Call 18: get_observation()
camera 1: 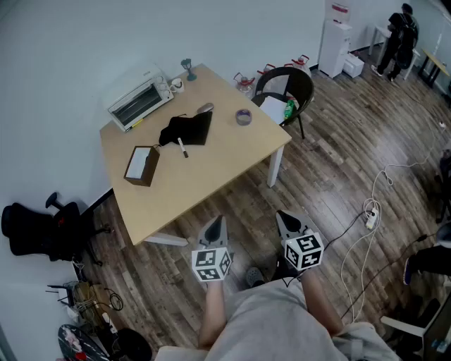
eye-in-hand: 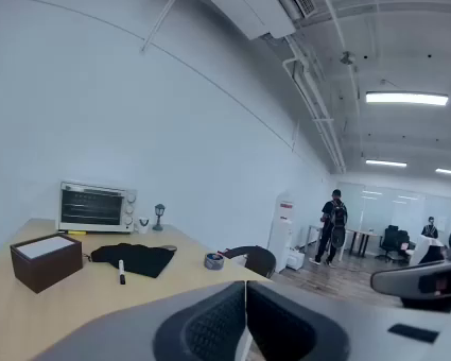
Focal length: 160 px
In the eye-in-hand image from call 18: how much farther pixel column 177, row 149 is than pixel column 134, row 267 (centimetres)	83.9
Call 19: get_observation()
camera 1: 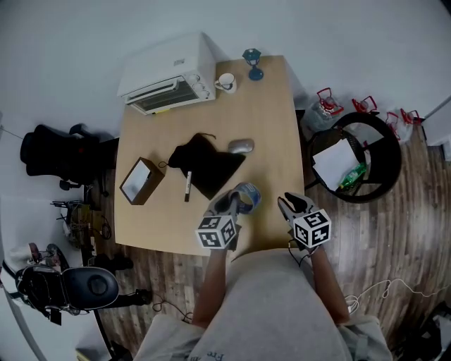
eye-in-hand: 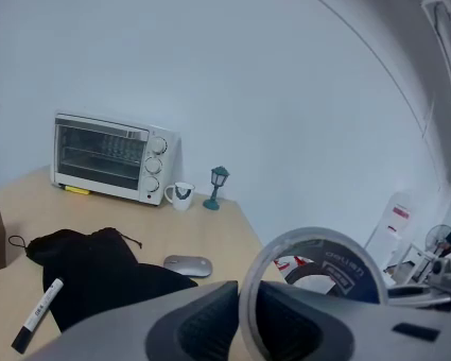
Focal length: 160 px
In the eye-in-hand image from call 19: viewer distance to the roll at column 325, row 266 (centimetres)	10.1
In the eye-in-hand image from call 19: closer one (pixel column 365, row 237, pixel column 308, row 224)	pixel column 308, row 224
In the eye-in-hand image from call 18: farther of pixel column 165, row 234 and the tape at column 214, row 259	pixel column 165, row 234
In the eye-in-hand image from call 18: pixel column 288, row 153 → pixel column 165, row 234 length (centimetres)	248.7
